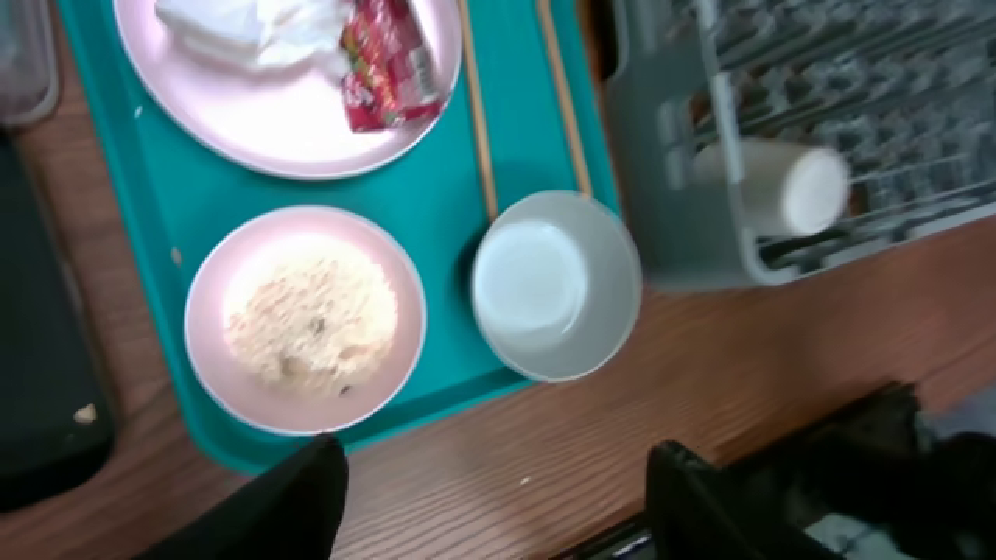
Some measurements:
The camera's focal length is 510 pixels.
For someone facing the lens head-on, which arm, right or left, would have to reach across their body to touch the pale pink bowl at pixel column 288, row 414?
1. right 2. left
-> 2.
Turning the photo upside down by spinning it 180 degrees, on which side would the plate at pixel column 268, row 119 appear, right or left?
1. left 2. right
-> 2.
